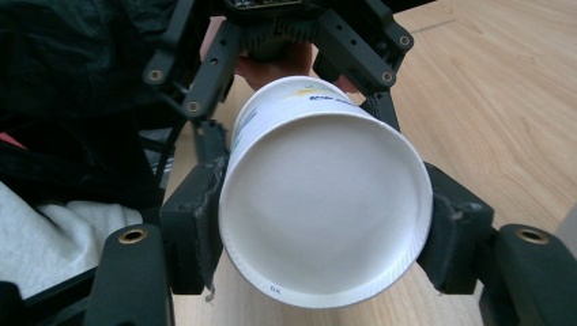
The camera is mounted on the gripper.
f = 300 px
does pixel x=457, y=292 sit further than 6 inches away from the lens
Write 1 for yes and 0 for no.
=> 0
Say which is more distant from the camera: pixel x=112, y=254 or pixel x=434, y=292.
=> pixel x=434, y=292
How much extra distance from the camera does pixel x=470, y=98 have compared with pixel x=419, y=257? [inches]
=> 8.1
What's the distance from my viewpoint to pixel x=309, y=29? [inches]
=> 5.9
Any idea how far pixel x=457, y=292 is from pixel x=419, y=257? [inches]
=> 0.5
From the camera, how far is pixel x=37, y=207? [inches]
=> 12.1
